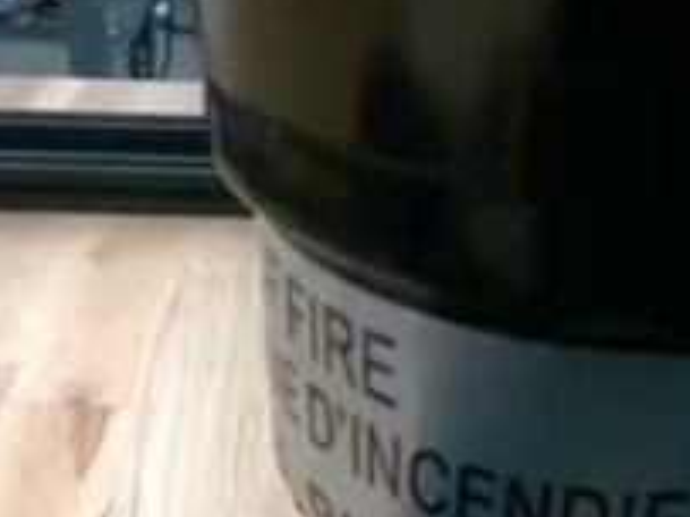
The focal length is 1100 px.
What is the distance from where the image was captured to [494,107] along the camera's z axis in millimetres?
52

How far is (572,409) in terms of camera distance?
0.185ft

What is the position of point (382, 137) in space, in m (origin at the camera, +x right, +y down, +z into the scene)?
(0.002, -0.006, 0.055)

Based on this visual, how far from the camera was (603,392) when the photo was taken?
56 mm

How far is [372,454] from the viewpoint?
0.207 ft

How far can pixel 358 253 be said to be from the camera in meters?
0.059

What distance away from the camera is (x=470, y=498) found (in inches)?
2.38

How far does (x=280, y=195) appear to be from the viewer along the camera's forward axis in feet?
0.201

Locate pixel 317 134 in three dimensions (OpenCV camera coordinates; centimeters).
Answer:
(-0.1, -0.6, 5.7)

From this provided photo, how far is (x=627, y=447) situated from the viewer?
0.057 m

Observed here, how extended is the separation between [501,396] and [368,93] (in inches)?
0.67

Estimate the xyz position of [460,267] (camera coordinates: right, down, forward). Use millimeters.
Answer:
(6, 1, 56)

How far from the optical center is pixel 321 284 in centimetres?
6.2
